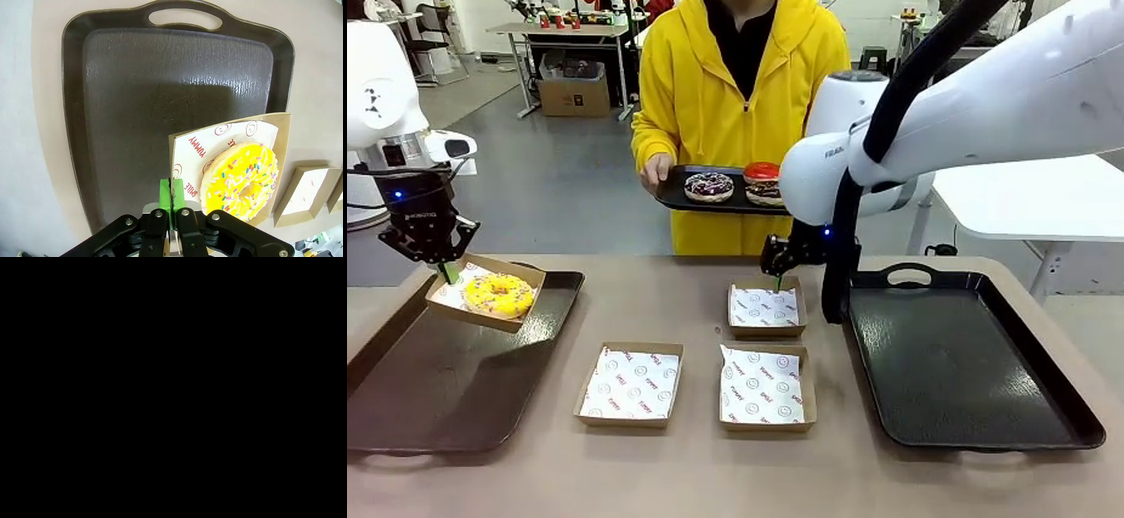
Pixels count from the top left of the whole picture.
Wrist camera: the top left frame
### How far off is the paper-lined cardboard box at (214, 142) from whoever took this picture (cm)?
15.0 centimeters

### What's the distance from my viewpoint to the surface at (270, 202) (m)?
0.194 meters

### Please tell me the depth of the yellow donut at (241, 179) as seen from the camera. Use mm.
161 millimeters

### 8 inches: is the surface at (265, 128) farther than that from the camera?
No

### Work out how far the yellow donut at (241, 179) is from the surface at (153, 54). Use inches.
6.8 inches

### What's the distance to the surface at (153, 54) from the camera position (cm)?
22.3 centimeters

